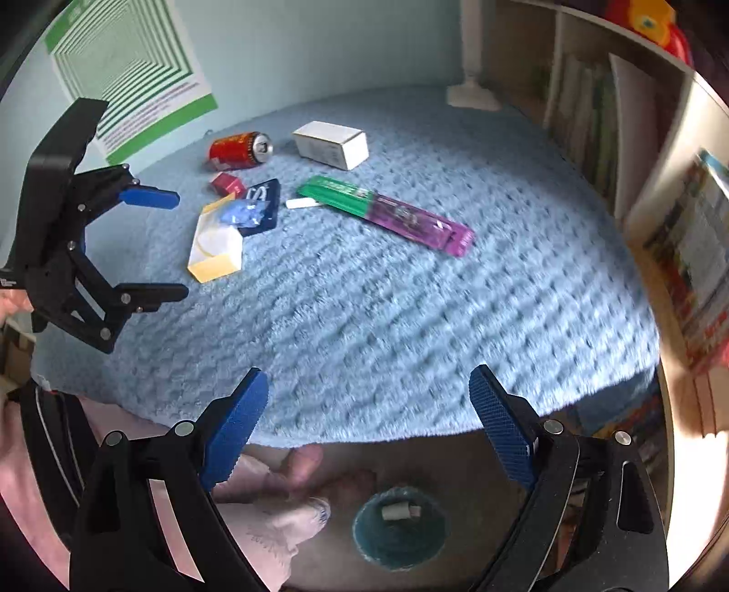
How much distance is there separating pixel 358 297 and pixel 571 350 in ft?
0.707

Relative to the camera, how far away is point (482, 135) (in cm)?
38.7

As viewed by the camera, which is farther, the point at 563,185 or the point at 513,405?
the point at 563,185

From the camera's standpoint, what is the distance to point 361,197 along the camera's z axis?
0.324 m

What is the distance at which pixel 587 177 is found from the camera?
1.048ft

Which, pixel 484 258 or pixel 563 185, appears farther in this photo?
pixel 563 185

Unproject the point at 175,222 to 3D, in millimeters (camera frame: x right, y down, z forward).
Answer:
(-342, -131, 396)

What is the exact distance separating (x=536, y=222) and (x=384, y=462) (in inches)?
33.93

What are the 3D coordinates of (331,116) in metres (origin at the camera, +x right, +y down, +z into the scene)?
(-0.075, -0.369, 0.485)

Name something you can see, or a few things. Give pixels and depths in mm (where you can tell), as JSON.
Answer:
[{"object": "green poster", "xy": [132, 77]}, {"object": "teal bin", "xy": [401, 528], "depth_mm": 629}]

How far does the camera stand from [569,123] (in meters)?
0.313

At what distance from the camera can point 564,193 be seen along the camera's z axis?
0.303 metres

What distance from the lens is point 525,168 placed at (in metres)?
0.335

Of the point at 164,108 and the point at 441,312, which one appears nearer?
the point at 441,312

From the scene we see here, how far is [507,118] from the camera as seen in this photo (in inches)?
16.34

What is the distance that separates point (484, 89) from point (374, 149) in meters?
0.378

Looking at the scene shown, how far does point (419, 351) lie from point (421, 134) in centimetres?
36.0

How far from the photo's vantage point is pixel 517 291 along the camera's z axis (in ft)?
0.814
